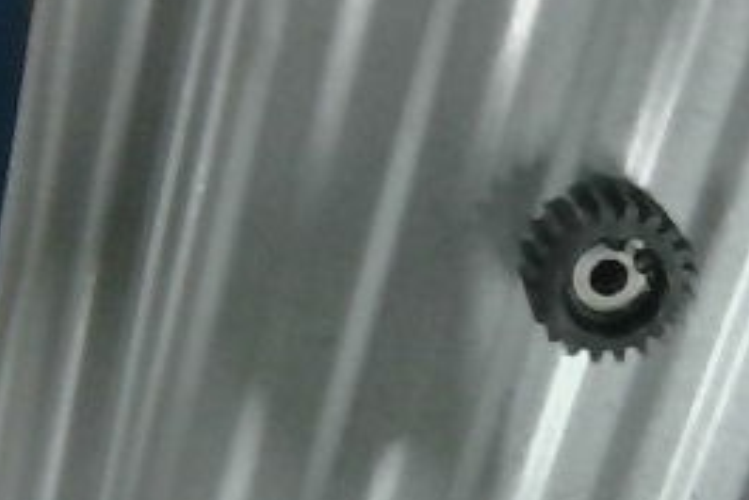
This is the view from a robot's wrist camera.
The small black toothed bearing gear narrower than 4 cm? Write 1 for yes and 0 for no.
1
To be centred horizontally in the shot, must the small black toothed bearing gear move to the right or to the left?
left
